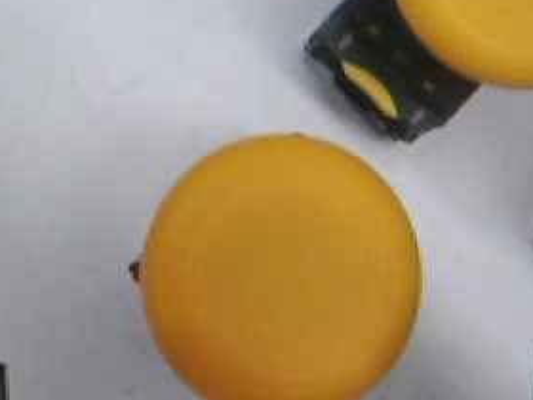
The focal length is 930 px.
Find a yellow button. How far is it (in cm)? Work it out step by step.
Location: (282, 258)
Edge pixels: (182, 179), (381, 378)
Size in the image = √((381 − 182)² + (378 − 179)²) = 281 px
Real size ≈ 3.8 cm
Depth = focal length × real size / size in the image = 930 × 3.8 / 281 = 12.6 cm
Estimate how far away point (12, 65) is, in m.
0.19
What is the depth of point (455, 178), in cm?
20.4
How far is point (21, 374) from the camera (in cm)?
19.3
